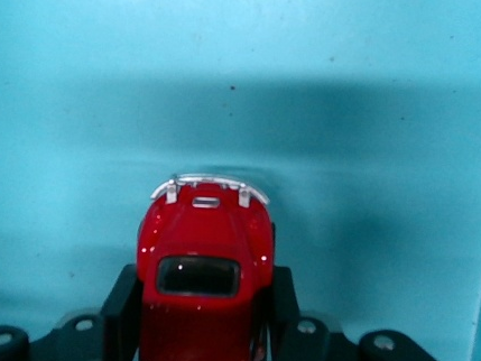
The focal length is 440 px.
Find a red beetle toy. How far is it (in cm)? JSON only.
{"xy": [202, 285], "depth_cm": 12.6}
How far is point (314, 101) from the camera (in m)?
0.167
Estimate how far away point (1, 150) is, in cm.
17.5
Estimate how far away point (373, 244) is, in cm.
18.0
